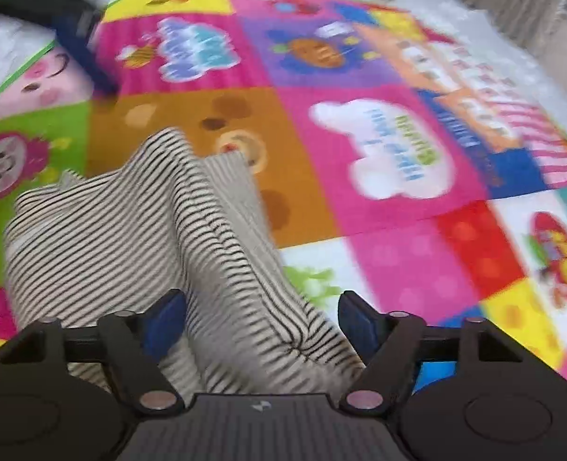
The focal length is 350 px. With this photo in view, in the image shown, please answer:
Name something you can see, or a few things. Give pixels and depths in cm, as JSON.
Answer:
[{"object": "striped garment", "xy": [145, 245], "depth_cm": 15.4}]

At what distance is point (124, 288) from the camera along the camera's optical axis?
14.7 centimetres

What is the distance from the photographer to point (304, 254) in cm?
26.3

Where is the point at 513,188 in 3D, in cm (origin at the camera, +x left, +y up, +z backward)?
(-29.0, 4.9, -37.1)

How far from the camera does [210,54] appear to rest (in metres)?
0.38

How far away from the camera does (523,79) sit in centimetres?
65.5

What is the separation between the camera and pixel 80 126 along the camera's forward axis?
0.28m

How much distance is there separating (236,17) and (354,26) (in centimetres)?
20.5

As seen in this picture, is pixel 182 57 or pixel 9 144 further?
pixel 182 57

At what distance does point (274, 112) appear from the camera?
0.34 metres

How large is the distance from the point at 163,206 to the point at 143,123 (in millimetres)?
174

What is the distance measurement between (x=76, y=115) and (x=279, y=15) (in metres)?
0.36

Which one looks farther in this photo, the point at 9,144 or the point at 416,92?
the point at 416,92

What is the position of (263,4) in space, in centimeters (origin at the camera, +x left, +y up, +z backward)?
(2.8, 36.7, -48.9)

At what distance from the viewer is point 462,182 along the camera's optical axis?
343 millimetres

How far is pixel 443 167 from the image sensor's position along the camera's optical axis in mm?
350

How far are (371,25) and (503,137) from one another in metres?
0.30

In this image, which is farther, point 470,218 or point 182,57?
point 182,57
